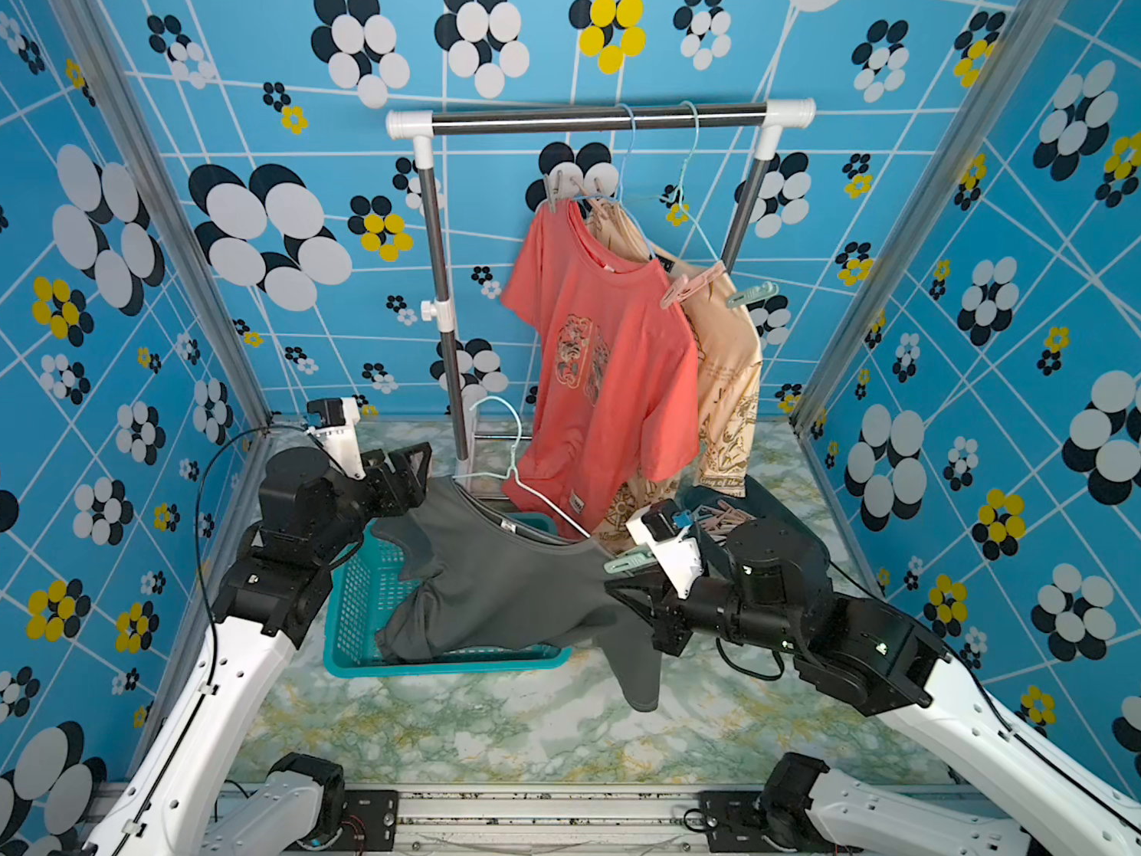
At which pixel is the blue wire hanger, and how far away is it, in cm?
(646, 237), 77.2 cm
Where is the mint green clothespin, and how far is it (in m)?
(743, 298), 0.622 m
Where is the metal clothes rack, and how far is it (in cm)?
(440, 312), 82.6 cm
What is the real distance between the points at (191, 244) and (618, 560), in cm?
86.2
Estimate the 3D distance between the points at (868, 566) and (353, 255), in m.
1.098
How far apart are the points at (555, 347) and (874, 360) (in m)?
0.610
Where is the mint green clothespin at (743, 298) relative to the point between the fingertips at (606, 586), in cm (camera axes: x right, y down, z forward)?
14.7, -32.2, -2.2
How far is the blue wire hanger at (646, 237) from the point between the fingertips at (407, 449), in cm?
43.6
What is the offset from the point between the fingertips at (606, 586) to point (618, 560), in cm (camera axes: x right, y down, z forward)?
0.7, -3.5, -3.0
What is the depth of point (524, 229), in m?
0.922
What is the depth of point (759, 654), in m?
0.900
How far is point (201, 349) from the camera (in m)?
1.027
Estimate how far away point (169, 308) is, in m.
0.942
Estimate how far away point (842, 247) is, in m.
0.965
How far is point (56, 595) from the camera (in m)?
0.705
